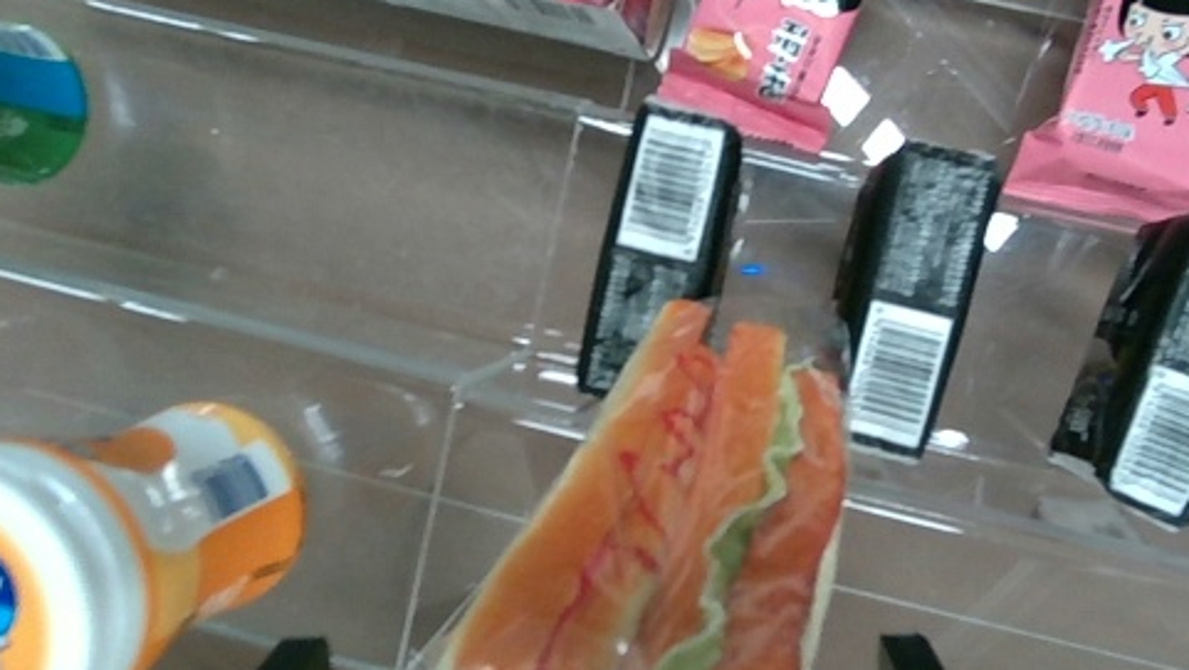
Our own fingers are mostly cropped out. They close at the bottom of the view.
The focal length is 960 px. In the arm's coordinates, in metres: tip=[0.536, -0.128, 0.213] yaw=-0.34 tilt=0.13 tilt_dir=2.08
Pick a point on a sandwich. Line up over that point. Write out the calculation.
Sandwich: pixel (663, 592)
Spot straight below the gripper: (613, 647)
Error right in the image: about 0.010 m
Error up in the image: about 0.013 m
Image right, in the arm's axes = (cos(yaw), sin(yaw)) = (cos(-0.34), sin(-0.34)) = (0.943, -0.333)
Image up, in the arm's axes = (-sin(yaw), cos(yaw)) = (0.333, 0.943)
Move = error right * image right + error up * image up = 0.010 * (0.943, -0.333) + 0.013 * (0.333, 0.943) = (0.014, 0.009) m
Goal = tip + move = (0.536, -0.128) + (0.014, 0.009) = (0.550, -0.119) m
Distance to move = sqrt(0.014^2 + 0.009^2) = 0.017 m
Lined up before the move (within 0.02 m)? 0.017 < 0.02, so yes
